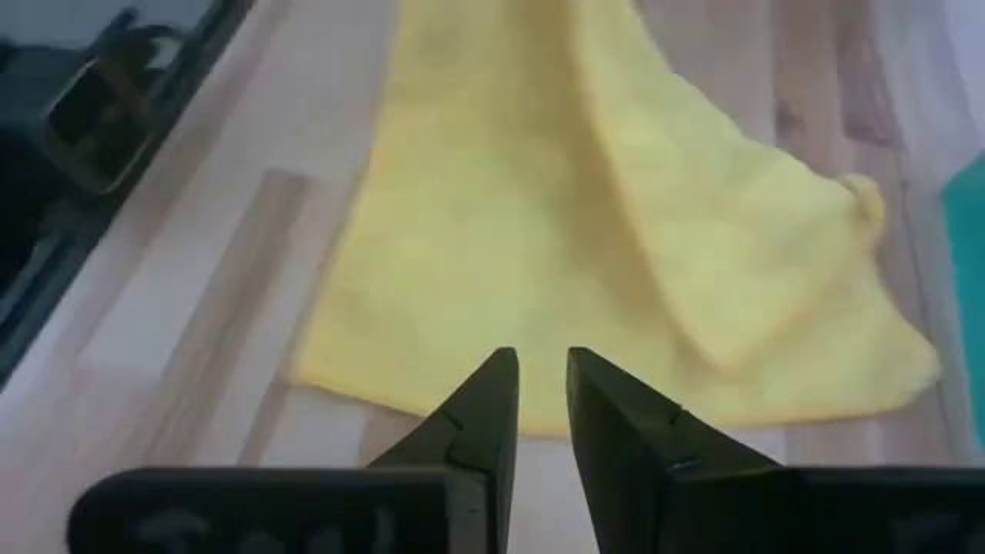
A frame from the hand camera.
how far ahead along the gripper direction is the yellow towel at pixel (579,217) 14.3cm.
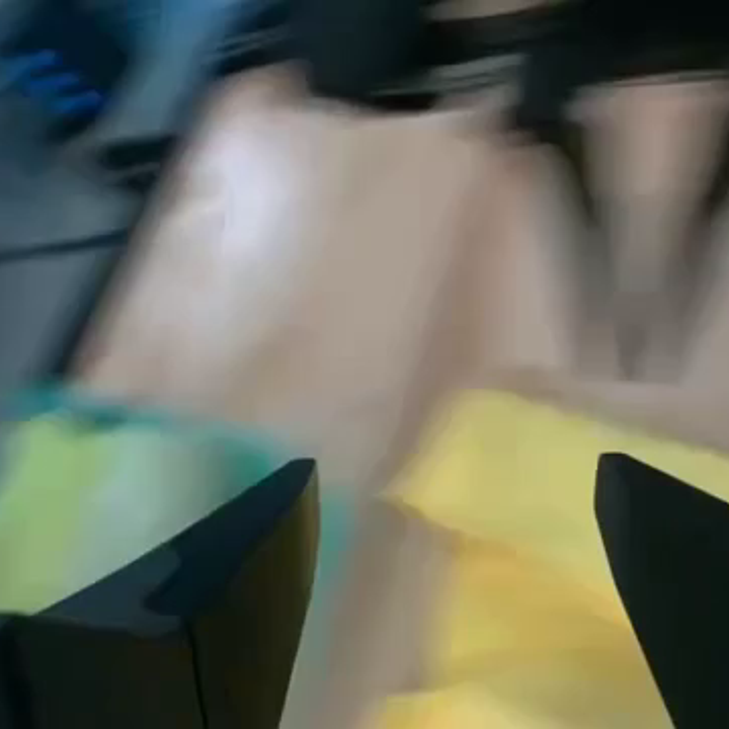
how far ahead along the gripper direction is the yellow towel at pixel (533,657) 10.4cm.
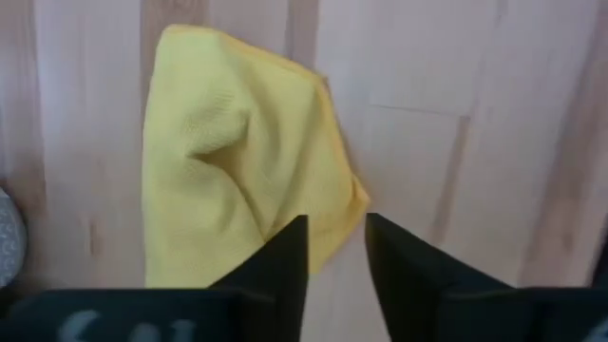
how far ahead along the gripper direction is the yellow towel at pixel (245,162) 4.8cm.
